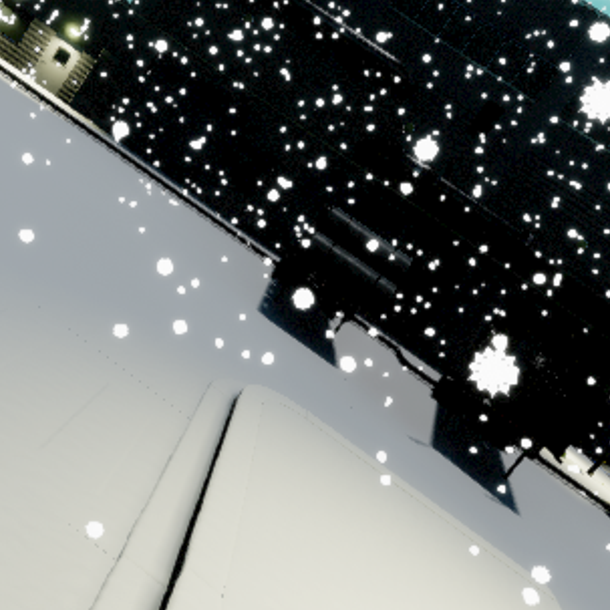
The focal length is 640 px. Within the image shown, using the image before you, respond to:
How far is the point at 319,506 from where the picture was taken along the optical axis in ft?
23.9

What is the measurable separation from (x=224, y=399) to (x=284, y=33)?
21324mm

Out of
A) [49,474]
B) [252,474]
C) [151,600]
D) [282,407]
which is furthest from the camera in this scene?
[282,407]

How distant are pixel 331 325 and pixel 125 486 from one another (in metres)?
16.1

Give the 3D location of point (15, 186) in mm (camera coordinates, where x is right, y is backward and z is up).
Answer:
(-5393, -11148, 2204)

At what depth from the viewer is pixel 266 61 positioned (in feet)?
85.7

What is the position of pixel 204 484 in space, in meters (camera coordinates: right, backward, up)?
(-1.01, -6.33, -1.69)

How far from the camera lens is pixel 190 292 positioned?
1288 cm

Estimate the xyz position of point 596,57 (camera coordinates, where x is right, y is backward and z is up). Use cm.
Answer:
(1115, -2602, 976)

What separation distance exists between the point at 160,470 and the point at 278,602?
170cm

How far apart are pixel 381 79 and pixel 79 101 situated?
12.8 metres

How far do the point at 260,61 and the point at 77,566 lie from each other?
2486 cm

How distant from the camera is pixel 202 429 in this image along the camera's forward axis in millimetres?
7384

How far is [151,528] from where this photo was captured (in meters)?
5.15

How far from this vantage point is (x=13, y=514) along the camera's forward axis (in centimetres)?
429

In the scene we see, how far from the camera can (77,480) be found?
512cm

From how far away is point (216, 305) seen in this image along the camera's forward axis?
529 inches

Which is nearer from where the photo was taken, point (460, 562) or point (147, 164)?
point (460, 562)

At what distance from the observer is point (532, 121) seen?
86.6 ft

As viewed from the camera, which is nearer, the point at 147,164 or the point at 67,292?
the point at 67,292

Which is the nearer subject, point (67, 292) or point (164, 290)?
point (67, 292)

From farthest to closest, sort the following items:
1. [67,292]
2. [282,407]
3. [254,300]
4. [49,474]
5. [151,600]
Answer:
[254,300] > [282,407] > [67,292] > [49,474] > [151,600]

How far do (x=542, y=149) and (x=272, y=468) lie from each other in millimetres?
23231
